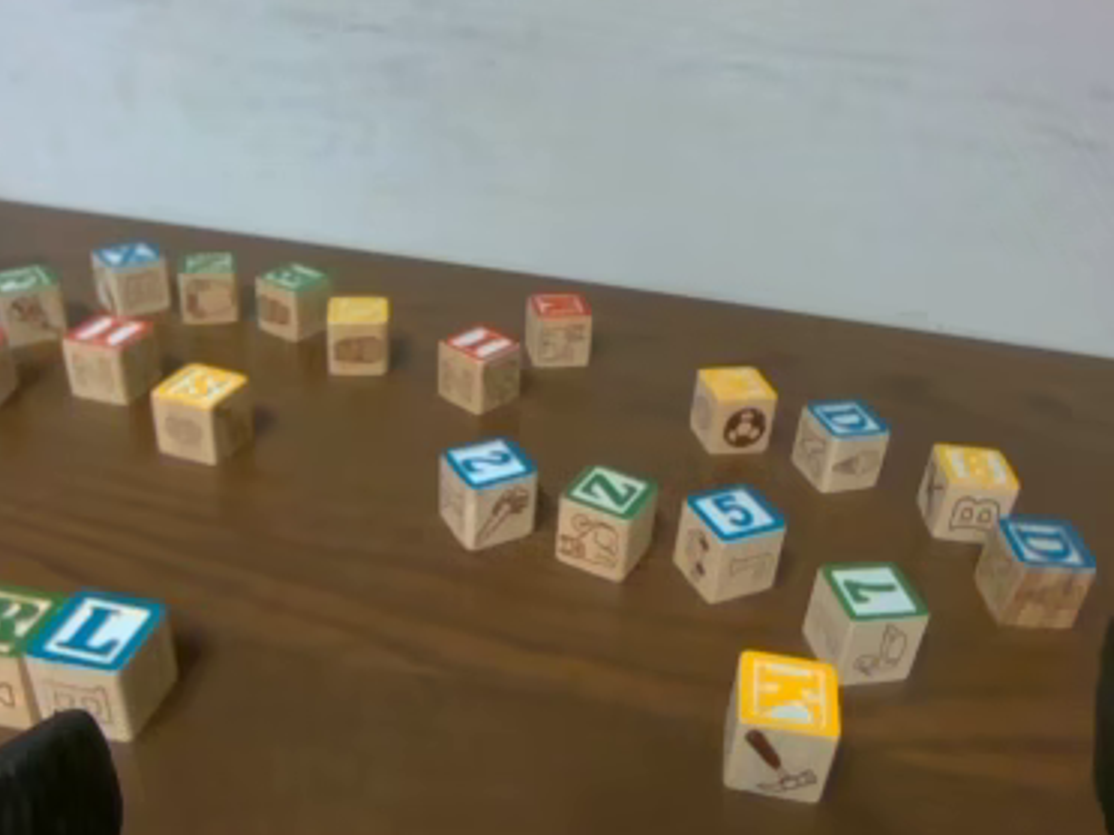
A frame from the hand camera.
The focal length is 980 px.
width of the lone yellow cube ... 0.032 m
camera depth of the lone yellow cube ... 0.286 m
